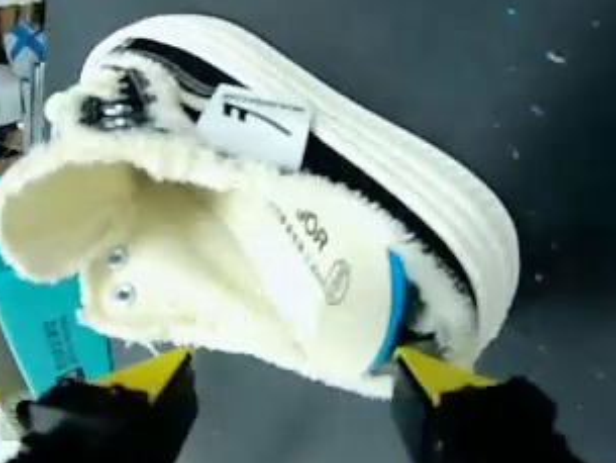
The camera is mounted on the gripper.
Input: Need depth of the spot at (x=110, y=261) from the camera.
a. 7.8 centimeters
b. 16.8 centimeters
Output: b.
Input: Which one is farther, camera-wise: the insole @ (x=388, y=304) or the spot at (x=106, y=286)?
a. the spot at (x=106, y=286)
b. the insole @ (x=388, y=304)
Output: a.
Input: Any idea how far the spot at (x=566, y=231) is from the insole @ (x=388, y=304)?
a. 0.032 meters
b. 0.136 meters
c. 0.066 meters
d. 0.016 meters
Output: c.
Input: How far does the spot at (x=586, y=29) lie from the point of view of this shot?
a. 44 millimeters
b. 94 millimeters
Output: b.
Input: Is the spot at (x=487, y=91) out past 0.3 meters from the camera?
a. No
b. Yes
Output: a.
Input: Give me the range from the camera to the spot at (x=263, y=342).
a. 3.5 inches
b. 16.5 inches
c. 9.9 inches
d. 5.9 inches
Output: d.
